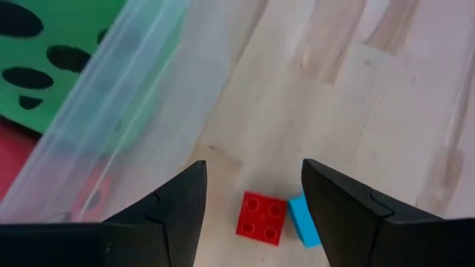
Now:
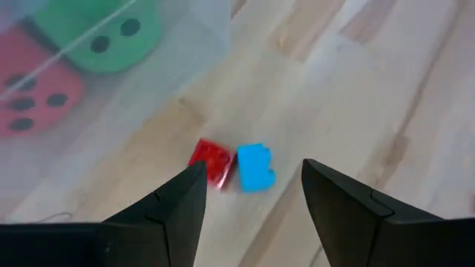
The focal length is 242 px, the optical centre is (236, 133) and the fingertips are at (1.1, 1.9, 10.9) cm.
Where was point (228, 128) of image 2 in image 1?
[270, 171]
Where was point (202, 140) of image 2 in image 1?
[247, 193]
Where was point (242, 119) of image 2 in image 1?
[281, 157]
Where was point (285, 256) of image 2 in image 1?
out of view
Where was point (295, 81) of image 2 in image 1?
[329, 106]
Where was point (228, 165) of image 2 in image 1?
[283, 219]
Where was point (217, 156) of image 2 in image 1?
[269, 210]
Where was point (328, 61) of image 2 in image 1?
[360, 79]
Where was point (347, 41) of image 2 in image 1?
[376, 52]
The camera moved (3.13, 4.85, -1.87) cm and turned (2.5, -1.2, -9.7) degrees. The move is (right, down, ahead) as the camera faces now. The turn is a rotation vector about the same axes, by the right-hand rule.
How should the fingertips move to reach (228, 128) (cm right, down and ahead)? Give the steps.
Same point in image 1: (270, 171)
Lens distortion: small
Without the rotation = (270, 171) rotated by (-2.5, 1.2, 9.7) degrees = (268, 188)
Parallax in y = 188 − 128 = 60 px
Pixels from centre = 188 − 133 = 55 px
Depth = (focal length × move down − pixels from centre × move ahead) / parallax = (242 × 4.85 − 55 × (-1.87)) / 60 = (1173.7 − (-102.85)) / 60 = 1276.55 / 60 = 21.3 cm
Right of the camera = (x − centre x) × depth / focal length = (228 − 236) × 21.3 / 242 = -0.7 cm
Down from the camera = (y − centre y) × depth / focal length = (128 − 133) × 21.3 / 242 = -0.4 cm
Offset = (right, down, depth) − fingertips = (-0.7, -0.4, 21.3) − (1.1, 1.9, 10.9) = (-1.8, -2.3, 10.4) cm
Is that point where the fingertips would close? no
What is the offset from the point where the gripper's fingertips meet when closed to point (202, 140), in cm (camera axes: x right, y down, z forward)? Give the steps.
Same point in image 1: (247, 193)
Lens distortion: small
Without the rotation = (247, 193) rotated by (-2.5, 1.2, 9.7) degrees = (241, 206)
Parallax in y = 206 − 140 = 66 px
Pixels from centre = 206 − 133 = 73 px
Depth = (focal length × move down − pixels from centre × move ahead) / parallax = (242 × 4.85 − 73 × (-1.87)) / 66 = (1173.7 − (-136.51)) / 66 = 1310.21 / 66 = 19.9 cm
Right of the camera = (x − centre x) × depth / focal length = (202 − 236) × 19.9 / 242 = -2.8 cm
Down from the camera = (y − centre y) × depth / focal length = (140 − 133) × 19.9 / 242 = 0.6 cm
Offset = (right, down, depth) − fingertips = (-2.8, 0.6, 19.9) − (1.1, 1.9, 10.9) = (-3.9, -1.3, 9.0) cm
Is that point where the fingertips would close? no
